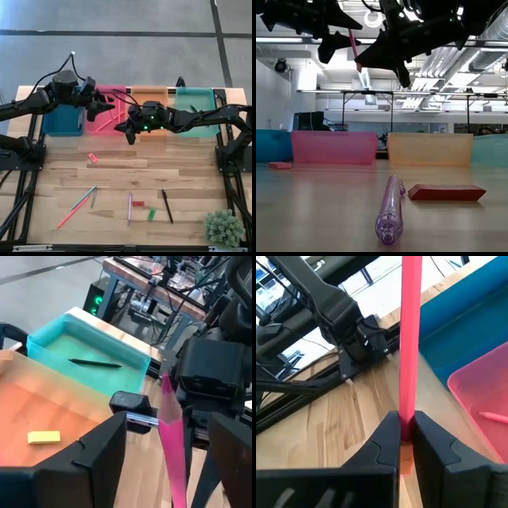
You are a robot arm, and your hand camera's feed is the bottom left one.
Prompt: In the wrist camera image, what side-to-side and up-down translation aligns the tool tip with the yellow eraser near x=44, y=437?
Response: 187 millimeters to the left and 155 millimeters down

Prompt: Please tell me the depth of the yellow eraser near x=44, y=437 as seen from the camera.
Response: 374 millimeters

